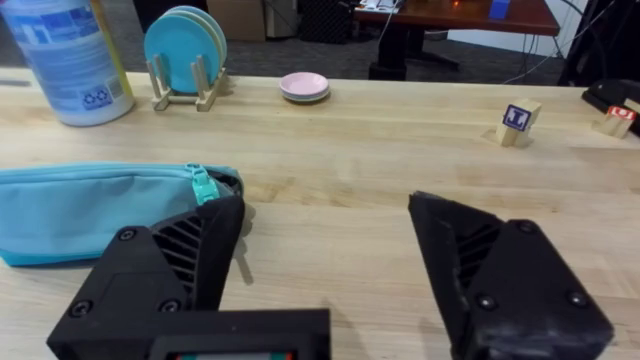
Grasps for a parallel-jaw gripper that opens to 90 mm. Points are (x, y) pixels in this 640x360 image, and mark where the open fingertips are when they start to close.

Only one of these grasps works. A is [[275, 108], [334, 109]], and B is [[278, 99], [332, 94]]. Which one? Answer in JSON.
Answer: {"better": "B", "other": "misses"}

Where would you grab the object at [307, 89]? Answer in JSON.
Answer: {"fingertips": [[276, 93], [332, 92]]}

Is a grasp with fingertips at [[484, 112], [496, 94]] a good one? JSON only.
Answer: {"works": false, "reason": "misses"}

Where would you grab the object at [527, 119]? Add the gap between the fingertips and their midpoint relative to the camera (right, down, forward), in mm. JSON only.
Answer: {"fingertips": [[484, 123], [551, 127]], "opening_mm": 82, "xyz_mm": [249, -63, 470]}

